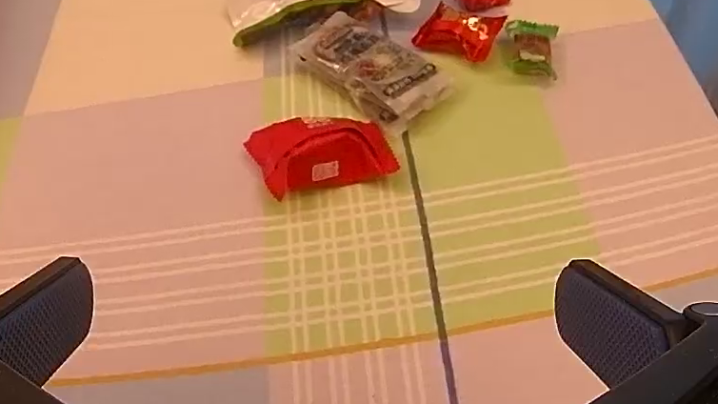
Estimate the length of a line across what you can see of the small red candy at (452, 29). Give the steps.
True size: about 4.1 cm
Edges: (425, 22), (494, 41)
Size in the image = sqrt((494 - 425)^2 + (41 - 22)^2) = 72 px
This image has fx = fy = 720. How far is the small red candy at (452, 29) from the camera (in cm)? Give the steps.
Distance = focal length * true size / size in the image = 720 * 4.1 / 72 = 41.0 cm
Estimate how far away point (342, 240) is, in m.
0.323
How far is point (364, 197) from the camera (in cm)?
33.8
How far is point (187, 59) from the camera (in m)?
0.425
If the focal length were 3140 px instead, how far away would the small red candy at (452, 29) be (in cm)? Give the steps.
Distance = focal length * true size / size in the image = 3140 * 4.1 / 72 = 178.8 cm
